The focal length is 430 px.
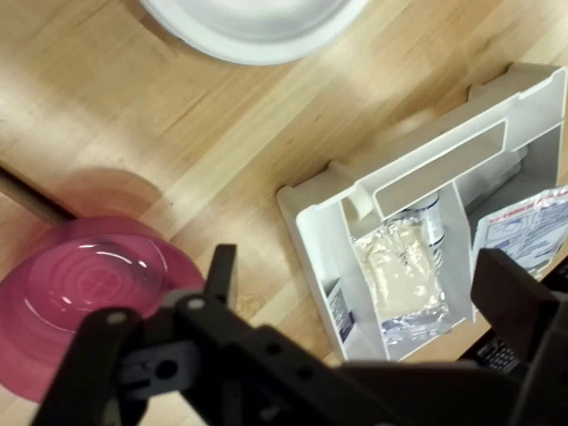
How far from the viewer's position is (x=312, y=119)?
0.292 m

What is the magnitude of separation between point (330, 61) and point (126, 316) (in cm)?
22.3

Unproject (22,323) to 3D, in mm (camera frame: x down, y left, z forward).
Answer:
(63, 149, 245)

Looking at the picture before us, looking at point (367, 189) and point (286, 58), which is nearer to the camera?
point (286, 58)

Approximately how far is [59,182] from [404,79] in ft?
0.773

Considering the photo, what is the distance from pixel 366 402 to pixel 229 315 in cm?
4.5

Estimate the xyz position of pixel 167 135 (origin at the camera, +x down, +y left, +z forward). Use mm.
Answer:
(-46, 69, 255)

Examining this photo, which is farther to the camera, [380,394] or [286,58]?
[286,58]

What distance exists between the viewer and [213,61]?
248 mm

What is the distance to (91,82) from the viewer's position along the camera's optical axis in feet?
0.741

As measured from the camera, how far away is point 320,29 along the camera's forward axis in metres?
0.245

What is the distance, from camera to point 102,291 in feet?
0.918

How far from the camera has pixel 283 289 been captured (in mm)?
348

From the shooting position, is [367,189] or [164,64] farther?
[367,189]

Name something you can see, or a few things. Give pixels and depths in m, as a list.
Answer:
- beige wrapped packet (402, 270): 0.343 m
- pink bowl (93, 284): 0.275 m
- printed packet (538, 221): 0.333 m

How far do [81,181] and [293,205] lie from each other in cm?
12.8

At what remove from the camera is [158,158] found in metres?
0.259

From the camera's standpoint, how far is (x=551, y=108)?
326 mm
